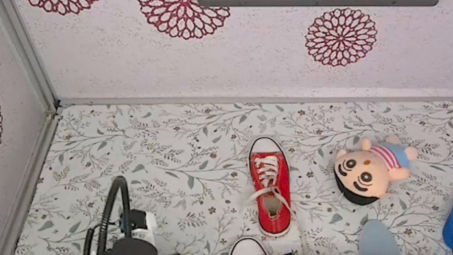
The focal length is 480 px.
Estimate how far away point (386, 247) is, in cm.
98.1
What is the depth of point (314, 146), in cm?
115.1
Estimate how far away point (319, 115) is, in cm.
121.6
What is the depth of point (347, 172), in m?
1.002
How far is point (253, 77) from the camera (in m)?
1.238
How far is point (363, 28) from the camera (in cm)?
112.8
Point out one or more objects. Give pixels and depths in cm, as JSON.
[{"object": "cartoon boy plush doll", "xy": [363, 174], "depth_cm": 98.7}]
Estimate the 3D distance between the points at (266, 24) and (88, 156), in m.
0.516
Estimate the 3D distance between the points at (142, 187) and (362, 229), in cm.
48.5
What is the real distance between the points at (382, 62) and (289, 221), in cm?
49.1
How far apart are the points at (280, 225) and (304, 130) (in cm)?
30.9
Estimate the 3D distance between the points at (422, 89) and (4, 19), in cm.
101.7
